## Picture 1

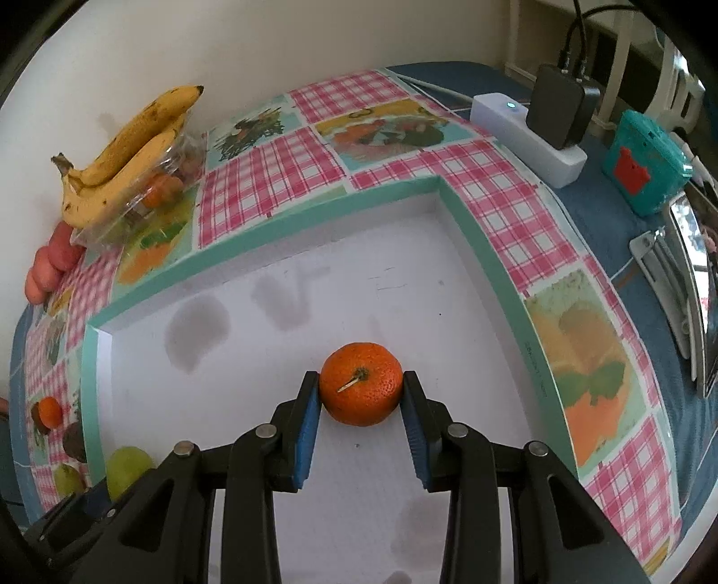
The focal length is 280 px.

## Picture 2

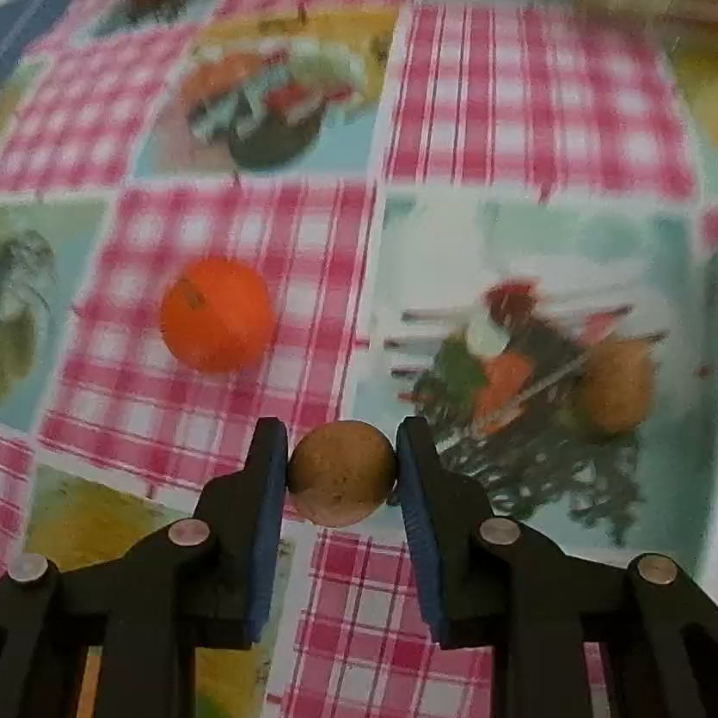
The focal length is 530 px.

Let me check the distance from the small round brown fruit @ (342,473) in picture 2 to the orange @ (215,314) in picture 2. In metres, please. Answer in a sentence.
The distance is about 0.070 m.
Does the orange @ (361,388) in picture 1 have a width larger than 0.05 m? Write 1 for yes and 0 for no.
0
